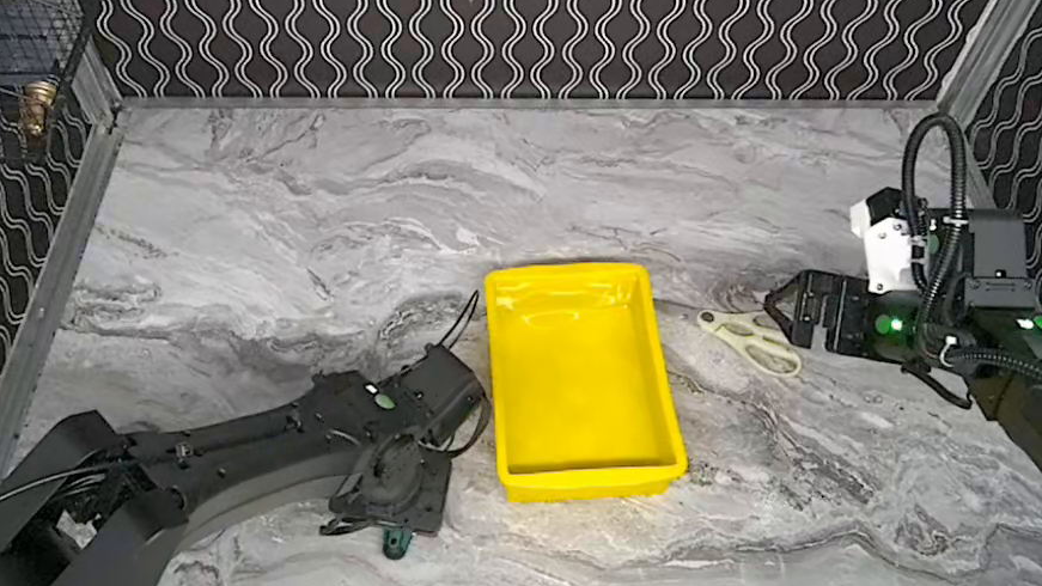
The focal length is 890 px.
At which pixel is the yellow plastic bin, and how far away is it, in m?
(584, 396), 0.940 m
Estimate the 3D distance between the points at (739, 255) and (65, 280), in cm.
81.6
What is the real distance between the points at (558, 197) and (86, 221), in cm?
59.5
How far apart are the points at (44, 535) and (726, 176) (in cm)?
89.6
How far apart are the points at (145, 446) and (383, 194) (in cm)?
66.2
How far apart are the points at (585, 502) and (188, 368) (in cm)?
45.1
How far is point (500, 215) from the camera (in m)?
1.11
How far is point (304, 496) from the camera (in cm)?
58.6
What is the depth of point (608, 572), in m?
0.85
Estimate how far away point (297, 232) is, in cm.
109.5
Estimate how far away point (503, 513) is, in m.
0.88
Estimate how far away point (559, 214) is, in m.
1.12
